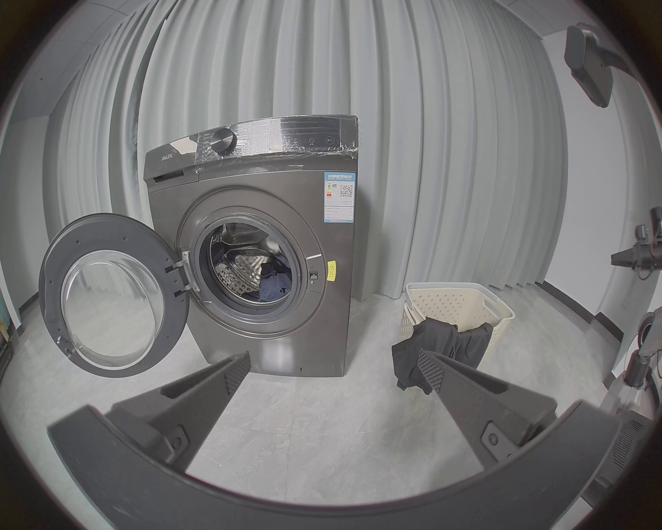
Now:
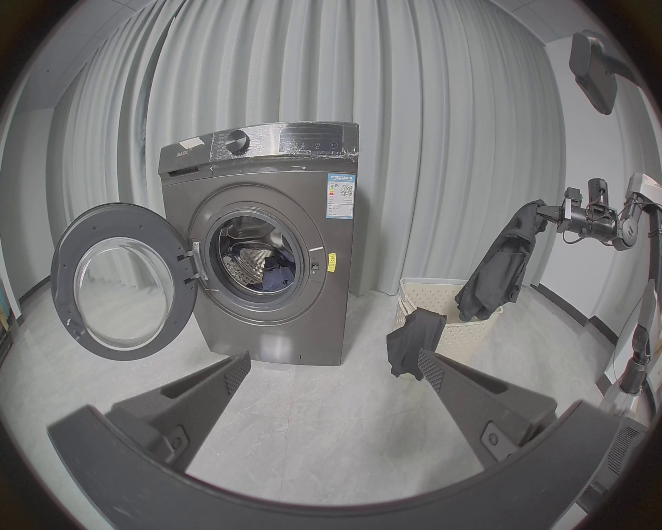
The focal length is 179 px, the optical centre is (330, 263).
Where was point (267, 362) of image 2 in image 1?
[266, 374]
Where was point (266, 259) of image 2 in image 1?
[262, 265]
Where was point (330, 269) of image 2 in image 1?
[330, 278]
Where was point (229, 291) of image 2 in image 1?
[223, 302]
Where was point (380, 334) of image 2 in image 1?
[384, 341]
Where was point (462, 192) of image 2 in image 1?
[466, 190]
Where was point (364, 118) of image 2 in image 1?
[363, 116]
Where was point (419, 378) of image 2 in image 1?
[428, 392]
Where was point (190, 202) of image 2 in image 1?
[177, 208]
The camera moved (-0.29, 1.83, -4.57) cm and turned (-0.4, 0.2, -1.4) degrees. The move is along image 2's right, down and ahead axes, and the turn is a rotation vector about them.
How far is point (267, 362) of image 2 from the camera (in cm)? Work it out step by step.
In image 1: (266, 374)
Lens distortion: too large to triangulate
Depth by eye ≈ 67.5 cm
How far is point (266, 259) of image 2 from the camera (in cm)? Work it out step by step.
In image 1: (262, 265)
Lens distortion: small
With the camera's turn undone = (262, 265) rotated by (0.4, -0.2, 1.4) degrees = (261, 262)
Parallax in x = 261 - 266 = -5 px, too small to triangulate
Depth by eye ≈ 82.3 cm
